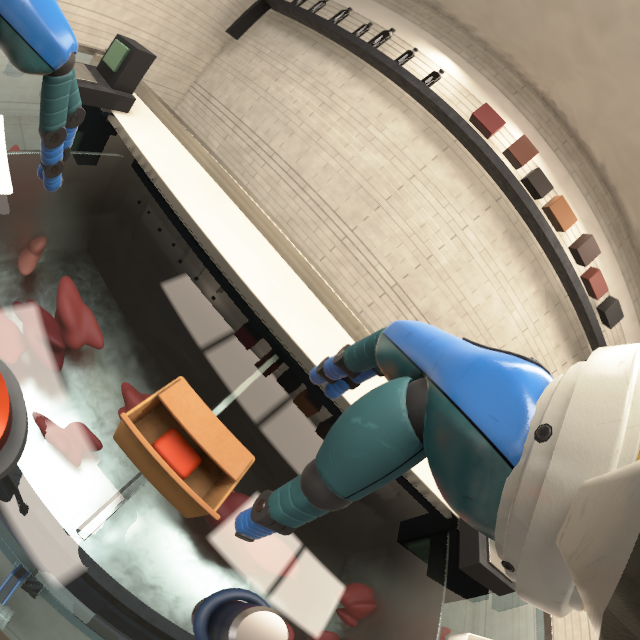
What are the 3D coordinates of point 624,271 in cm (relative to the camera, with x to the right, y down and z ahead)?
(301.1, -48.0, 166.2)

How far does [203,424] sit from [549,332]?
9.789 ft

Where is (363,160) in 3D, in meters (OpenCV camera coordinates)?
(0.387, -1.420, 2.273)

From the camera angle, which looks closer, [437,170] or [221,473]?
[221,473]

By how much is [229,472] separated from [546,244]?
2.508m

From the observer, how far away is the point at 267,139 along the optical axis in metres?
2.465

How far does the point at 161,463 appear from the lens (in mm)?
204

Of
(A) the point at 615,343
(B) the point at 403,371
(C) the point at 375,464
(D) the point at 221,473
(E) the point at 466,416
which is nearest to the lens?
(E) the point at 466,416

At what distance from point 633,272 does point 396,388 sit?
138.46 inches

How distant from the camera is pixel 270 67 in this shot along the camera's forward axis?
7.142 feet

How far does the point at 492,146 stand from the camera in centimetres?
185.6

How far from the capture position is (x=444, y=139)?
1.983 metres

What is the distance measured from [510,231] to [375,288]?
1366 mm

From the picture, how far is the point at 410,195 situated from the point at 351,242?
68.9 centimetres

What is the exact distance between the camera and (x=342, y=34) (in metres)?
1.573

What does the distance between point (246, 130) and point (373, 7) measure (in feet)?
6.449

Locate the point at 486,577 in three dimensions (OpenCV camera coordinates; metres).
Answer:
(0.492, 0.761, 0.501)

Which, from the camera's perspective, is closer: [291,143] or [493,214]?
[493,214]

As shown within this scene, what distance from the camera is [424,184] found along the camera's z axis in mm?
2178

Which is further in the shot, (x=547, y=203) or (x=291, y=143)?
(x=291, y=143)

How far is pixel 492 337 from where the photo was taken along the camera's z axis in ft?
7.778

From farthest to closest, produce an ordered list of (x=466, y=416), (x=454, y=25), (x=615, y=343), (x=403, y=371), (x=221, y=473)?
(x=615, y=343) → (x=454, y=25) → (x=221, y=473) → (x=403, y=371) → (x=466, y=416)

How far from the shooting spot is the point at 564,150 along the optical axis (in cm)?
159.5
